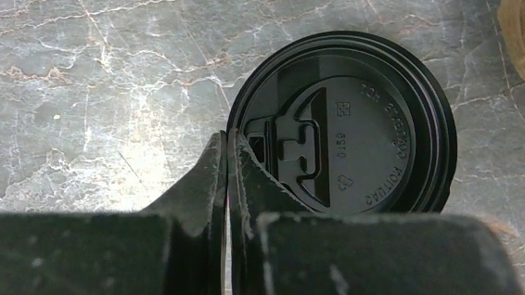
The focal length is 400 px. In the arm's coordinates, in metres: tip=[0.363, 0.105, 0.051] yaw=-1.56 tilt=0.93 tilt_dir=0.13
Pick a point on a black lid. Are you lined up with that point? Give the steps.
Black lid: at (342, 117)
Where the gripper would land if it went straight down: (243, 133)
Offset right in the image ≈ 0.044 m
Offset up in the image ≈ 0.009 m
Image right, in the arm's axes = (cos(yaw), sin(yaw)) = (cos(-1.56), sin(-1.56)) = (0.011, -1.000)
Image up, in the arm's axes = (-sin(yaw), cos(yaw)) = (1.000, 0.011)
Move = offset right × image right + offset up × image up = 0.044 × (0.011, -1.000) + 0.009 × (1.000, 0.011) = (0.009, -0.044) m
Target = tip + move = (0.363, 0.105) + (0.009, -0.044) = (0.372, 0.061) m
Distance to move = √(0.009² + (-0.044)²) = 0.045 m
Lined up (within 0.02 m)? 0.045 ≥ 0.02, so no
